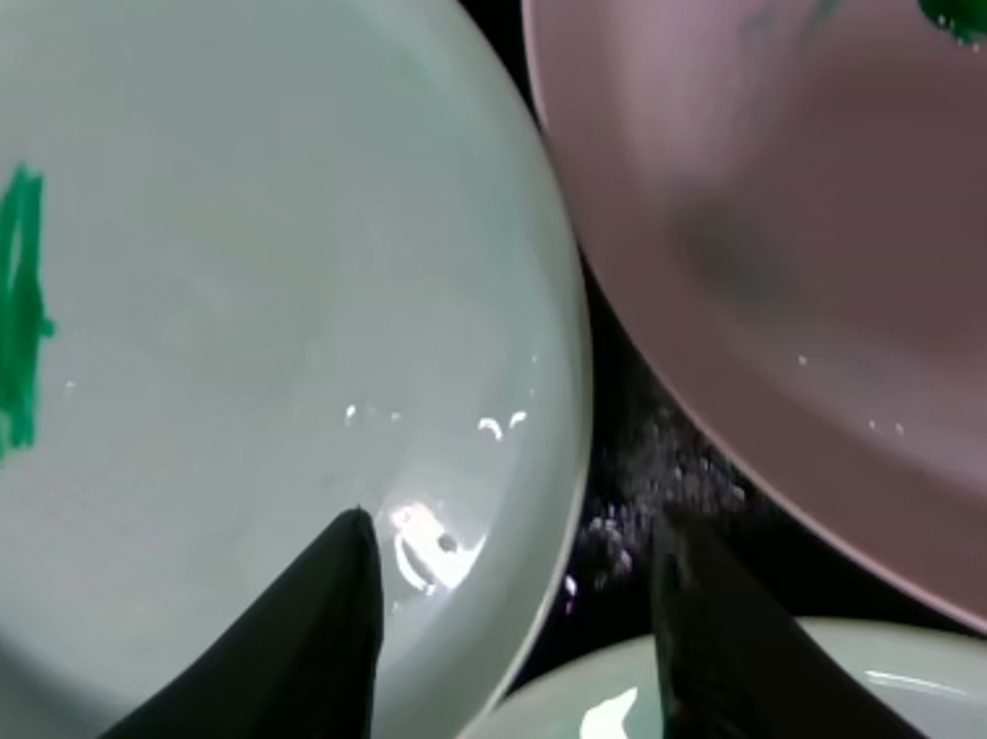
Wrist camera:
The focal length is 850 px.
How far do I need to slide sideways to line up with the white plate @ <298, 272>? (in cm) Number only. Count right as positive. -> -3.7
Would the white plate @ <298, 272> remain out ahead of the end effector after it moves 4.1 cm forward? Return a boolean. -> true
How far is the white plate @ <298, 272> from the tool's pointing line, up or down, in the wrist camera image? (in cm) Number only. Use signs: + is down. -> -0.5
